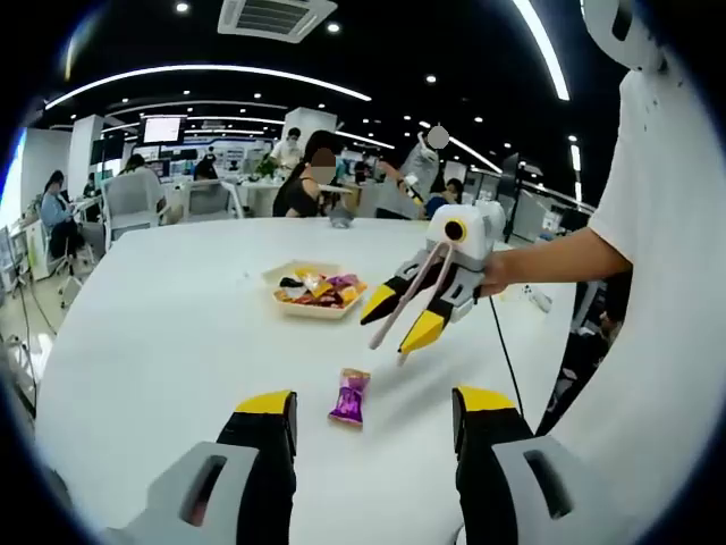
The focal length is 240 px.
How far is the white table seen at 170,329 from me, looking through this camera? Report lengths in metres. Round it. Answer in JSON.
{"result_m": 0.29}

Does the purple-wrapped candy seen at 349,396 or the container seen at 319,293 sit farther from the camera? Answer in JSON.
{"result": "container"}

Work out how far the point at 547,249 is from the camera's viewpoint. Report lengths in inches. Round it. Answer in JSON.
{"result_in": 11}

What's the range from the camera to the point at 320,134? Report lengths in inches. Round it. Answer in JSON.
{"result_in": 41}

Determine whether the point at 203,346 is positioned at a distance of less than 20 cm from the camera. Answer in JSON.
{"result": false}

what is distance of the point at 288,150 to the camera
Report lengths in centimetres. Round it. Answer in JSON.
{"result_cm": 344}

